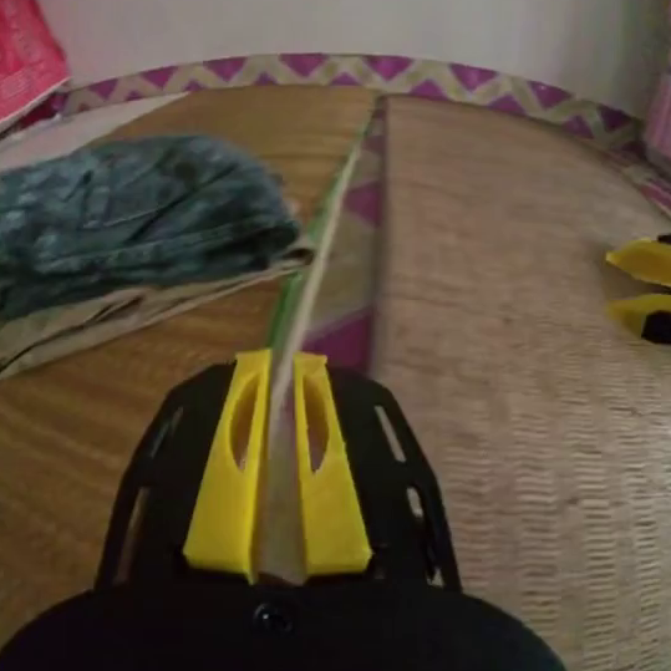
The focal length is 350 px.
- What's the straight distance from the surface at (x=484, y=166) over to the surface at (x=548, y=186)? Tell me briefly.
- Somewhere around 177 millimetres.
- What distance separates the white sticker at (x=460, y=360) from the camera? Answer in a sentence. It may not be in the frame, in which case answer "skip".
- skip
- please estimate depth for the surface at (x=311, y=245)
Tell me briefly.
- Approximately 437 millimetres.
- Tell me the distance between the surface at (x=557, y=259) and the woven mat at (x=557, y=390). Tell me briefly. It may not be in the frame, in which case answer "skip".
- About 297 millimetres.
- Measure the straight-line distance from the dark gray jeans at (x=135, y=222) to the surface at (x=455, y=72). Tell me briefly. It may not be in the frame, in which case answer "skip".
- Around 1795 millimetres.
